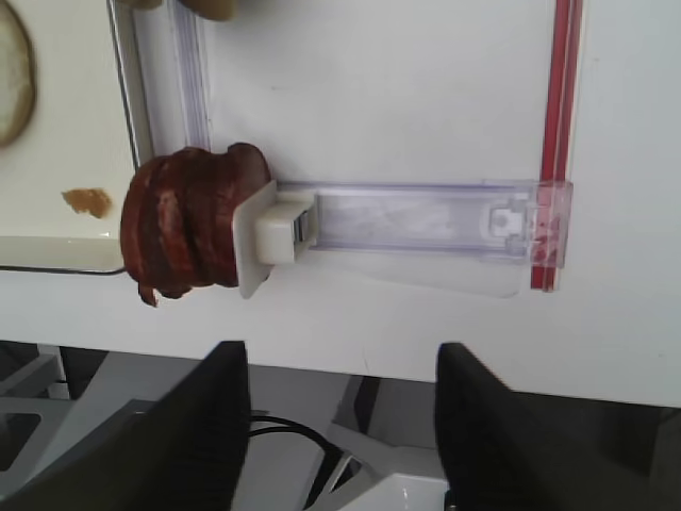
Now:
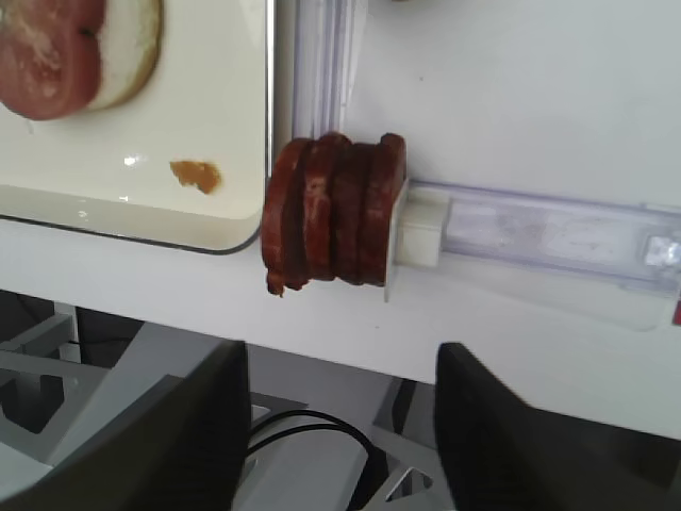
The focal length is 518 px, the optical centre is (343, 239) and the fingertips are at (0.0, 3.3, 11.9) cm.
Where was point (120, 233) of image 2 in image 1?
[21, 264]
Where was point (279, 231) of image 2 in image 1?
[137, 245]
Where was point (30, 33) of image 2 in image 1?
out of view
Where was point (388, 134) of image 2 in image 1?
[237, 144]
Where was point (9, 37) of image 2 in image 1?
out of view
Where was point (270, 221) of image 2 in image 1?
[128, 237]
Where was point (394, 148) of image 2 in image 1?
[238, 156]
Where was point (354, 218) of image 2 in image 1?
[208, 225]
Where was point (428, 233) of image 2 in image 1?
[279, 231]
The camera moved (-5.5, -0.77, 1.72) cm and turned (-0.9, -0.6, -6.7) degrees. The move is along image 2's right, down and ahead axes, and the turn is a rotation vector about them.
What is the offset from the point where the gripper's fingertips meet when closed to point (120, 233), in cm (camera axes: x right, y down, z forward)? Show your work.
Match in image 1: (21, 264)
Lens distortion: small
Without the rotation = (21, 264) rotated by (0.9, 0.6, 6.7) degrees = (28, 219)
Disparity in x = 28 - 120 = -92 px
Pixels from centre = 28 - 343 = -315 px
Depth = (focal length * move right - pixels from centre * move ahead) / disparity = (518 * (-5.5) - (-315) * 1.72) / (-92) = (-2849 - (-541.8)) / (-92) = -2307.2 / (-92) = 25.1 cm
Right of the camera = (x - centre x) * depth / focal length = (120 - 343) * 25.1 / 518 = -10.8 cm
Down from the camera = (y - centre y) * depth / focal length = (233 - 239) * 25.1 / 518 = -0.3 cm
Offset = (right, down, depth) - fingertips = (-10.8, -0.3, 25.1) - (0.0, 3.3, 11.9) = (-10.8, -3.6, 13.2) cm
Between the fingers? no
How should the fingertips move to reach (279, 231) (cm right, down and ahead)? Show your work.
Match in image 1: (137, 245)
Lens distortion: small
Without the rotation = (137, 245) rotated by (0.9, 0.6, 6.7) degrees = (144, 213)
Disparity in x = 144 - 279 = -135 px
Pixels from centre = 144 - 343 = -199 px
Depth = (focal length * move right - pixels from centre * move ahead) / disparity = (518 * (-5.5) - (-199) * 1.72) / (-135) = (-2849 - (-342.28)) / (-135) = -2506.72 / (-135) = 18.6 cm
Right of the camera = (x - centre x) * depth / focal length = (279 - 343) * 18.6 / 518 = -2.3 cm
Down from the camera = (y - centre y) * depth / focal length = (231 - 239) * 18.6 / 518 = -0.3 cm
Offset = (right, down, depth) - fingertips = (-2.3, -0.3, 18.6) - (0.0, 3.3, 11.9) = (-2.3, -3.6, 6.7) cm
Between the fingers? no
